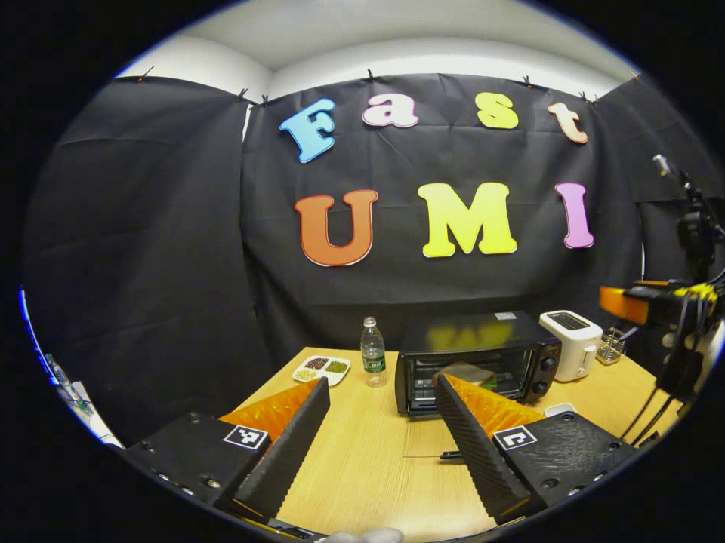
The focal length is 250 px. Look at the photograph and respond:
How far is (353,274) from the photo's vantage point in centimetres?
81.6

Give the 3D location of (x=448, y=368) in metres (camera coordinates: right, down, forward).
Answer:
(0.182, 0.240, 0.461)

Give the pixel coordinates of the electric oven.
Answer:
(475, 360)

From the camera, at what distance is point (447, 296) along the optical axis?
74.1cm

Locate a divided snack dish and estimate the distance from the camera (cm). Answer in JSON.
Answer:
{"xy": [321, 369], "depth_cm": 61.9}

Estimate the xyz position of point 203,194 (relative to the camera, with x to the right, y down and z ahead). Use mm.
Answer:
(-582, -312, 692)

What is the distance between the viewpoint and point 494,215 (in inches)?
28.33

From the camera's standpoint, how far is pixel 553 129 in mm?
580

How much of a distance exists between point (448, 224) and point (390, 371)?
559mm

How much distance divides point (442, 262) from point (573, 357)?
522 mm

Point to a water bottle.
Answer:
(373, 353)

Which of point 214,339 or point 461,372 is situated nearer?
point 461,372

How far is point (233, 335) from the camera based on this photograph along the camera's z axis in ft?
2.561

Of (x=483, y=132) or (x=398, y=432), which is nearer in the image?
(x=398, y=432)

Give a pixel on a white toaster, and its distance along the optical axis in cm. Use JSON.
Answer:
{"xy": [572, 353], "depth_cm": 35.5}

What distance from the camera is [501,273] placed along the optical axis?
707 mm

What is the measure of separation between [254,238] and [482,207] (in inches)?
33.11

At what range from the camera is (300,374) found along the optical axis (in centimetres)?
58.9

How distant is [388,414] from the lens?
0.436 meters

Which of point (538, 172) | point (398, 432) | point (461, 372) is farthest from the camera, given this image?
point (538, 172)

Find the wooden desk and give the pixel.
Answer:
(368,460)

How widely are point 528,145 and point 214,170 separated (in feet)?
4.006
